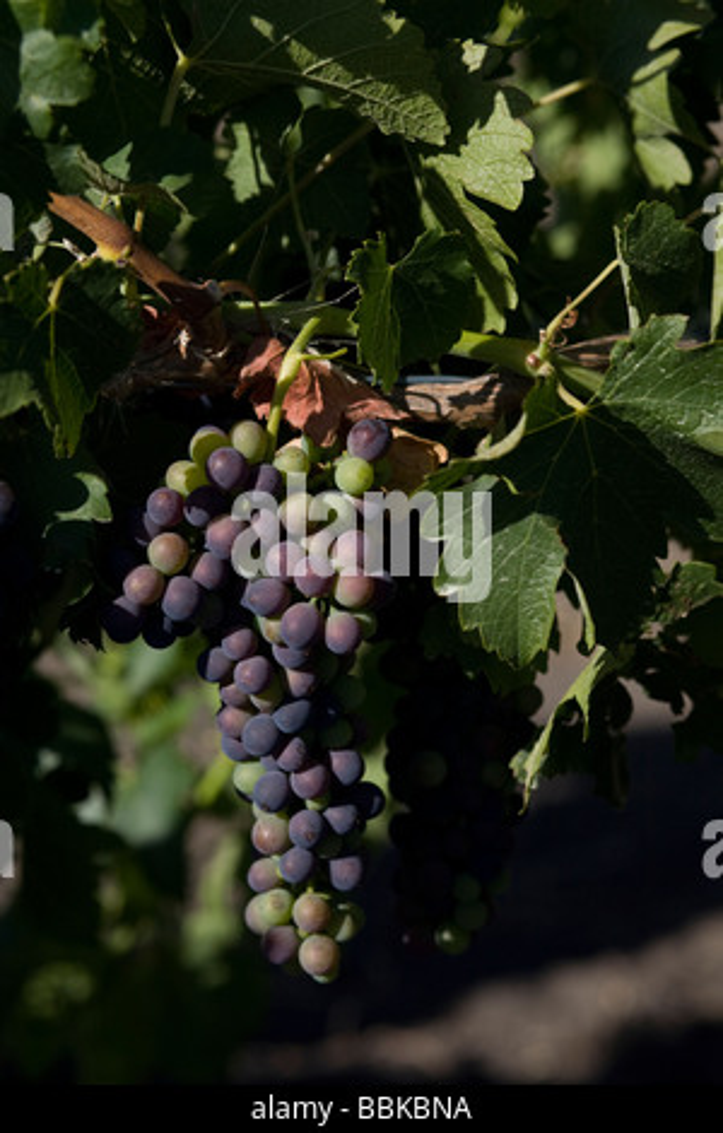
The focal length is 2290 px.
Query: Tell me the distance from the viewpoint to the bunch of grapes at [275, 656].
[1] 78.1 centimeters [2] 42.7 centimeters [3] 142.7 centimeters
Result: [1]
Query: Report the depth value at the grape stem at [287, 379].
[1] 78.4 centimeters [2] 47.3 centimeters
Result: [1]
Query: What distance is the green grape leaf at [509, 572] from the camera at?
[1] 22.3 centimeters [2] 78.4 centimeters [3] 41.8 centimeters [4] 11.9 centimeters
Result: [2]
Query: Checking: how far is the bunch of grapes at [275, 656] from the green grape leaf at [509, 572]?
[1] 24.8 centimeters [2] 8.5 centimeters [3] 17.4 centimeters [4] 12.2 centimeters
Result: [2]
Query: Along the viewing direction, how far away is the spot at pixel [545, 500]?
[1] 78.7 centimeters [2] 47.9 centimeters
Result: [1]
